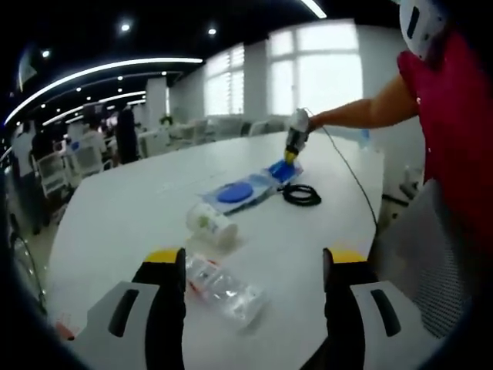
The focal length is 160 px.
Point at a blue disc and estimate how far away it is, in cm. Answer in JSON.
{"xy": [236, 192], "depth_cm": 45.9}
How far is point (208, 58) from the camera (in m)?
3.568
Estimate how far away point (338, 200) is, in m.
0.438
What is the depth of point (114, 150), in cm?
206.6
